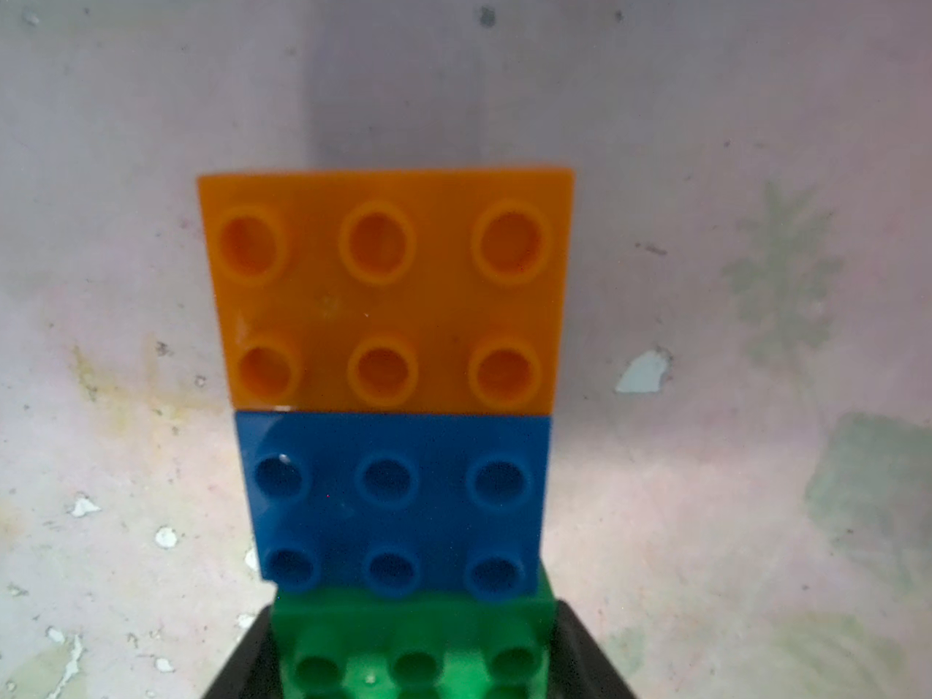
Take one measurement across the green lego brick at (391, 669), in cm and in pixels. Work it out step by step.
True span ≈ 4.3 cm
Opposite edges: (282, 679), (547, 657)
Apparent span = √((547 - 282)² + (679 - 657)²) = 266 px
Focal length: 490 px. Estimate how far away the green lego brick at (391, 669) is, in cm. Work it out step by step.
Depth = focal length × true span / apparent span = 490 × 4.3 / 266 = 7.9 cm
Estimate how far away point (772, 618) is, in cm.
12.8
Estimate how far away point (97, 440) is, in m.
0.126
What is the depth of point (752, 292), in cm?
10.0
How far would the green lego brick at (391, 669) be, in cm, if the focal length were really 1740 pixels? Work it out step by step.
Depth = focal length × true span / apparent span = 1740 × 4.3 / 266 = 28.1 cm
